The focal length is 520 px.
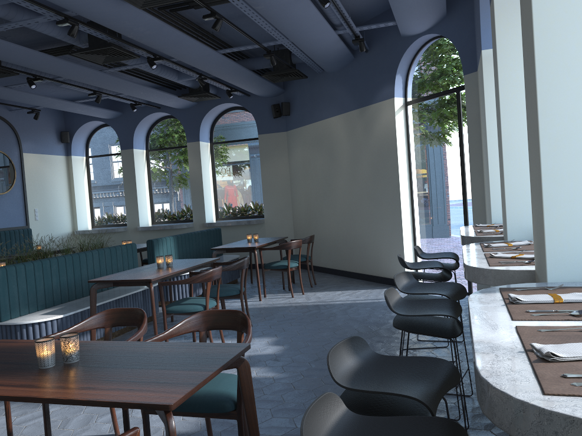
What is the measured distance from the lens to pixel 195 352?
2.30m

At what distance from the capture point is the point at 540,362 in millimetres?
1147

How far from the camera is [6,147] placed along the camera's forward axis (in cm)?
1019

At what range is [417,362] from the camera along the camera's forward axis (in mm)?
1955

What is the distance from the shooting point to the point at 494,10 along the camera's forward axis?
11.5ft

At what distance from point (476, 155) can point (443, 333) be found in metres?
3.92

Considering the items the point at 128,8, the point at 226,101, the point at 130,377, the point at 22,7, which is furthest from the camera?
the point at 226,101

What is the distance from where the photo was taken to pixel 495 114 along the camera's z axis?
5028 mm

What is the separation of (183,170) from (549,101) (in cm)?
1010

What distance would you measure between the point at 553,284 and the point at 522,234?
166cm

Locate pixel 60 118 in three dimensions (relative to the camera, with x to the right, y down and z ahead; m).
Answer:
(-5.13, -2.23, 11.65)

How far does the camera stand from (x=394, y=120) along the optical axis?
24.0ft

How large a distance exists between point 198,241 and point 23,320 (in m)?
3.82

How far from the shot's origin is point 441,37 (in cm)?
666

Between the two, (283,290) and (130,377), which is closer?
(130,377)

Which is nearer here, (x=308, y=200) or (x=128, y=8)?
(x=128, y=8)

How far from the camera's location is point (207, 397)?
8.26ft

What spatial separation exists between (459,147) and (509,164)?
3.15 m

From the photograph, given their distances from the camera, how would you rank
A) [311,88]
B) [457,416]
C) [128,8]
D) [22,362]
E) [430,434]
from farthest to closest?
[311,88], [128,8], [457,416], [22,362], [430,434]

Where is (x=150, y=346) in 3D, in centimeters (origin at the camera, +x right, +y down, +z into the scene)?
(-66, 60, 245)

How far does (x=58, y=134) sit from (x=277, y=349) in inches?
351

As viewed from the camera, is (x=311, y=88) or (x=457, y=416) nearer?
(x=457, y=416)

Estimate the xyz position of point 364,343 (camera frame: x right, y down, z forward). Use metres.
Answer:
(0.29, 0.49, 2.06)
